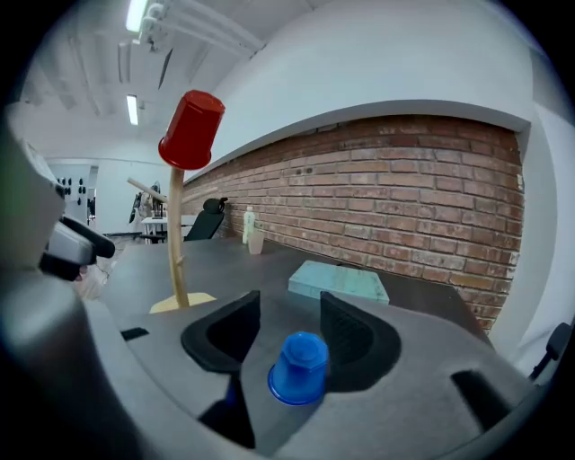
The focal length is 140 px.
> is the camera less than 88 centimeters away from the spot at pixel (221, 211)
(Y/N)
N
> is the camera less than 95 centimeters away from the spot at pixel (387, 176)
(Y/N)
Y
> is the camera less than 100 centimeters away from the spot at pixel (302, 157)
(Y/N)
Y
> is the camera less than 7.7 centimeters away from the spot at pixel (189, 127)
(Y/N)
N
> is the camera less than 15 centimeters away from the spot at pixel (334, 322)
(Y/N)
Y
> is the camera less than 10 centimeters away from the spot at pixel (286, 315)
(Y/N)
N
